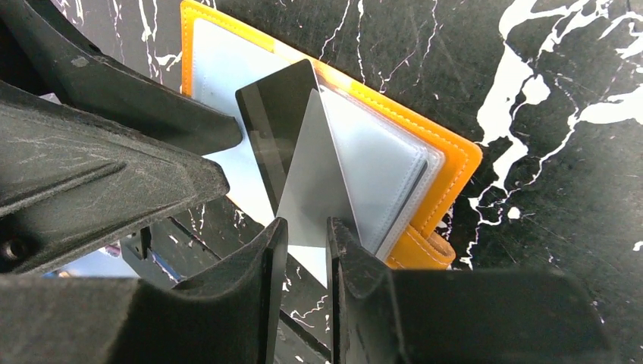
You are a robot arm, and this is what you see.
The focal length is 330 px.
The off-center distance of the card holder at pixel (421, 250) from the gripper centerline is 1.9 in right.
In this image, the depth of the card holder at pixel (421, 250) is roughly 5.3 in.
